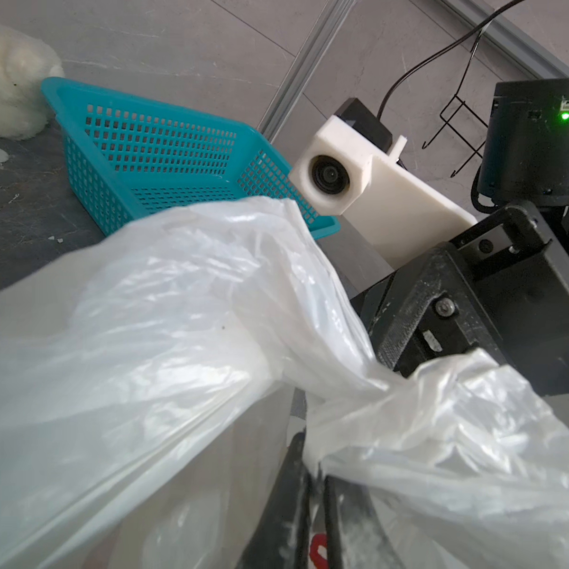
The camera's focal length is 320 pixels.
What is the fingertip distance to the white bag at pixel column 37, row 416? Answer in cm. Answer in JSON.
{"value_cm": 6.9}

